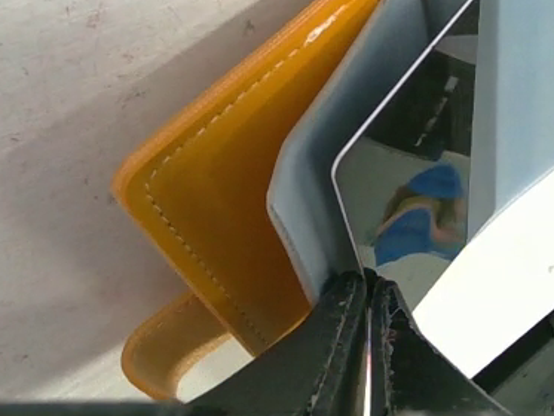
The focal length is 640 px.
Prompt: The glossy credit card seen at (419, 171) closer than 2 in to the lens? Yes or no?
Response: no

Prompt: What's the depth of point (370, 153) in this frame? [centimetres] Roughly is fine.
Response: 12 cm.

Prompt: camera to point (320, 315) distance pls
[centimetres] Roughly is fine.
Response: Close to 12 cm.

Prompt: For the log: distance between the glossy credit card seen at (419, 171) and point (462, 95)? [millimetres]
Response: roughly 19 mm

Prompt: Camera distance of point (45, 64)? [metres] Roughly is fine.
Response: 0.11 m or so.

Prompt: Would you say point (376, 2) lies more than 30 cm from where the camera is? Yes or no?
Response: no

